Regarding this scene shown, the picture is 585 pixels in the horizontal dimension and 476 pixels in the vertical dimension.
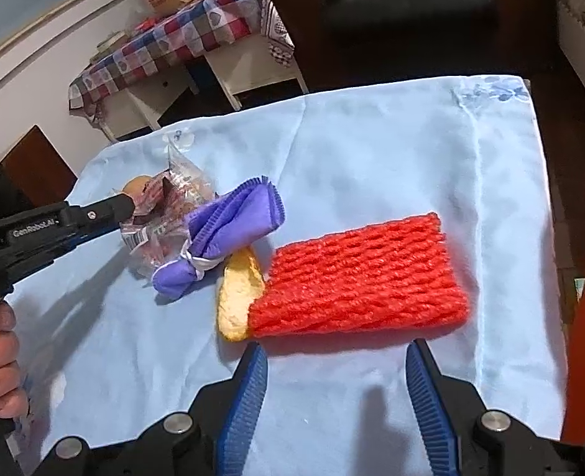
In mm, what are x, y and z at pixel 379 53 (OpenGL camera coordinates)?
(277, 624, -1163)

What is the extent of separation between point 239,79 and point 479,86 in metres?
1.470

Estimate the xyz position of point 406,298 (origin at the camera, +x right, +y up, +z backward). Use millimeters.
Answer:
(44, -24, -145)

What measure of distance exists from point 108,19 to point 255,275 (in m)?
2.418

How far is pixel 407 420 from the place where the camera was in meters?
0.131

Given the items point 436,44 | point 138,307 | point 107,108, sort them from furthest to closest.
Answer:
point 107,108
point 436,44
point 138,307

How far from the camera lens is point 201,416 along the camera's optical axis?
82 millimetres

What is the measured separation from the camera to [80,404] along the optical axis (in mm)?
213

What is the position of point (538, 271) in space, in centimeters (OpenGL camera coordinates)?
(10.7, -1.4, -14.2)

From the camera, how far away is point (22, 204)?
3.305 feet

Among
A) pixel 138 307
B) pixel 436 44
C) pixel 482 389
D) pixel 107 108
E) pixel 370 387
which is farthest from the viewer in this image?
pixel 107 108

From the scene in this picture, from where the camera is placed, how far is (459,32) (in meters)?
0.991

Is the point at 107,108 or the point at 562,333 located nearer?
the point at 562,333

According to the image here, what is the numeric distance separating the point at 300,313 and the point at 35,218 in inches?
5.66

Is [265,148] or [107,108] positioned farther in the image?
[107,108]

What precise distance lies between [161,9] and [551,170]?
71.34 inches

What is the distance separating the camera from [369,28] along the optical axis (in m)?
1.093

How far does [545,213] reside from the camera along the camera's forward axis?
159 mm

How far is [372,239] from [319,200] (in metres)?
0.071

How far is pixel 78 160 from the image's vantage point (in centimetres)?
187.8

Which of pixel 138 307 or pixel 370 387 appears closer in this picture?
pixel 370 387

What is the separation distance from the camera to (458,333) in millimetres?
139

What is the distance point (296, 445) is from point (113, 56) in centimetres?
189.7
